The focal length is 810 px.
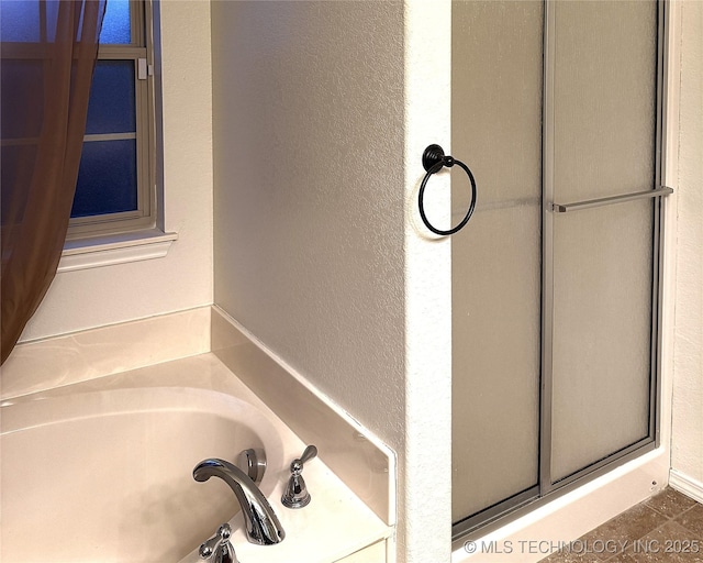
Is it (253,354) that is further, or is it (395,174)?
(253,354)

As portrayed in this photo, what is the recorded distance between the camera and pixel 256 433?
1.98 meters

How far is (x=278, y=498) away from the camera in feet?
5.58

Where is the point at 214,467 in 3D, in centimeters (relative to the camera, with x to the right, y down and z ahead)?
(-26, 36, 155)

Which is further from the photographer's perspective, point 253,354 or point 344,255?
point 253,354

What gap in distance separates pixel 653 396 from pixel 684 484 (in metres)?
0.29

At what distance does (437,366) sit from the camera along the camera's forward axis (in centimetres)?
157

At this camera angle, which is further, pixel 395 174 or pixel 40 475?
pixel 40 475

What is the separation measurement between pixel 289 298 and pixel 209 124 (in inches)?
25.5

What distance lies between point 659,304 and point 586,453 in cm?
51

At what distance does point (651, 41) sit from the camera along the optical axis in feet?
7.48

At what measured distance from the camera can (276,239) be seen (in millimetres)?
1970

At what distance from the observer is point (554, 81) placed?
2027mm

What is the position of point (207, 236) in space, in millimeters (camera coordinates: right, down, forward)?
(-421, -130, 2363)

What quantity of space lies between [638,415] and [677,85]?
0.99 m

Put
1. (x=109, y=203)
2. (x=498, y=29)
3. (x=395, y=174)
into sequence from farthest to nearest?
1. (x=109, y=203)
2. (x=498, y=29)
3. (x=395, y=174)

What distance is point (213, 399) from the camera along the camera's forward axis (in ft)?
7.00

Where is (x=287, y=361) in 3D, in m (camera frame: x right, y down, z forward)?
(-0.16, 0.20, 2.00)

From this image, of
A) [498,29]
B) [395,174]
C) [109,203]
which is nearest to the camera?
[395,174]

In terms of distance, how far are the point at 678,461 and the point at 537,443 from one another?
621 mm

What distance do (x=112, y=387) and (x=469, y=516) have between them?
3.30ft

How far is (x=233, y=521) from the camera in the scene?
163 centimetres

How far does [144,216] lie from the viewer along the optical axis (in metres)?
2.31
